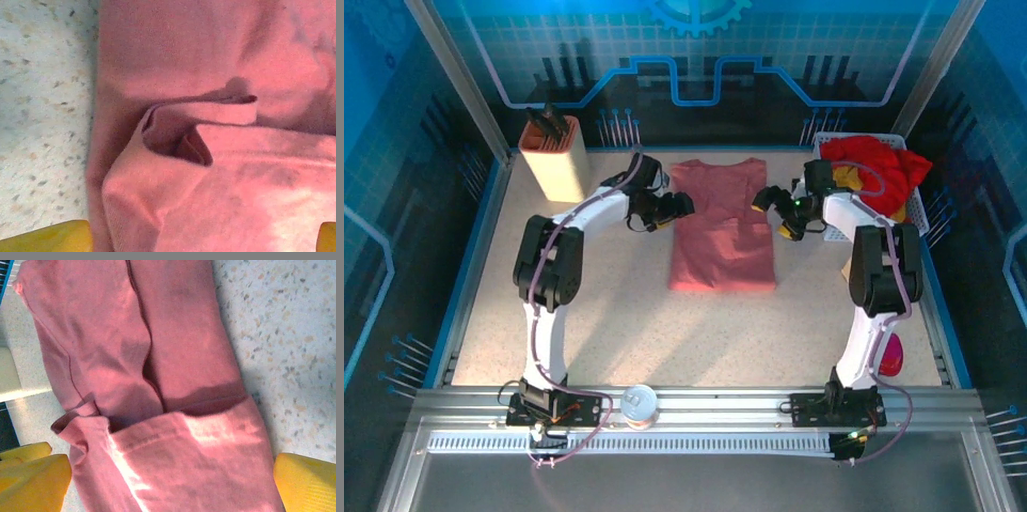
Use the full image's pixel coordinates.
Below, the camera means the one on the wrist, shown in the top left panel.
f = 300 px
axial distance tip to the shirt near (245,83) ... 9.3 cm
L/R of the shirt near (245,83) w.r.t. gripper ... right
